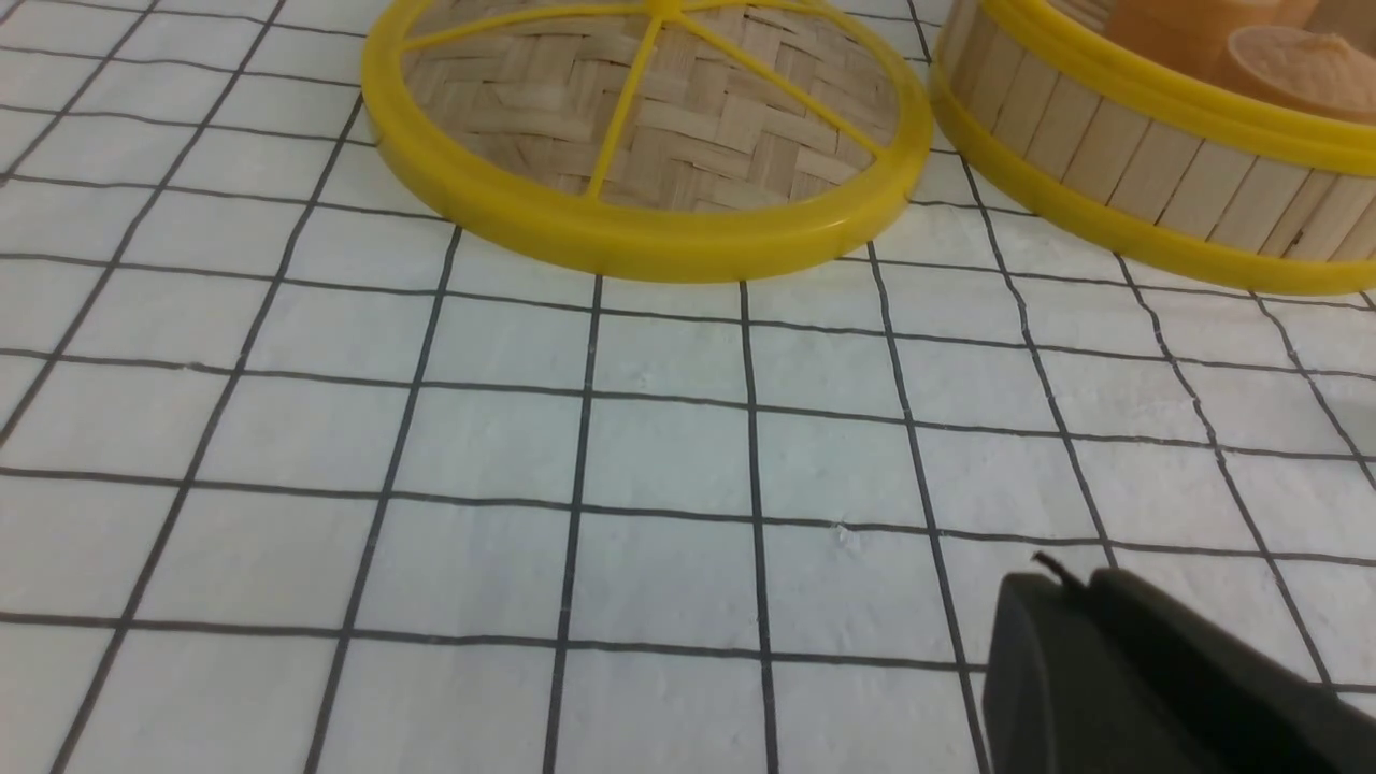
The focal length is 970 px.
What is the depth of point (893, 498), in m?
0.268
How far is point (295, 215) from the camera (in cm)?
31.8
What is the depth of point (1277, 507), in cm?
28.5
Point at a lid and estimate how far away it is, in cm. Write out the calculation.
Pixel: (645, 119)
Edges: (377, 141), (930, 141)
Apparent span = 930 − 377 = 553 px
True span ≈ 20.3 cm
Distance from the camera = focal length × true span / apparent span = 970 × 20.3 / 553 = 35.6 cm
